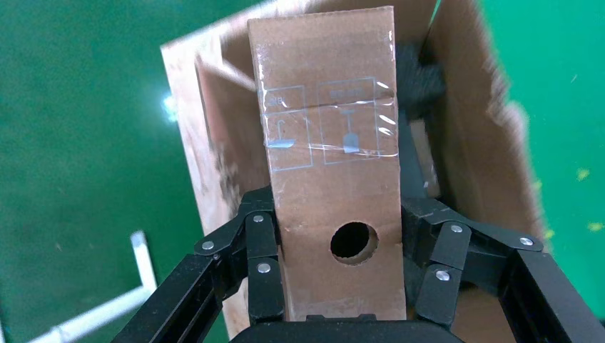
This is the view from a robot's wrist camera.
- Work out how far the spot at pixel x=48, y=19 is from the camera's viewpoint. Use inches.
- Depth: 24.1 in.
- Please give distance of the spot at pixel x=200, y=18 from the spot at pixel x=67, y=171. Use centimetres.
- 42.0 cm
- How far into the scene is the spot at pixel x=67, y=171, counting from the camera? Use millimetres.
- Depth: 641 mm.
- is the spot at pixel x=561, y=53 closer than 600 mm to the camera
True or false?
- true
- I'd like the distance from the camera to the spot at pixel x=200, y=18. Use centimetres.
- I'd say 54.3 cm.
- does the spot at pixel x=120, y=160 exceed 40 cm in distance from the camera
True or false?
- true
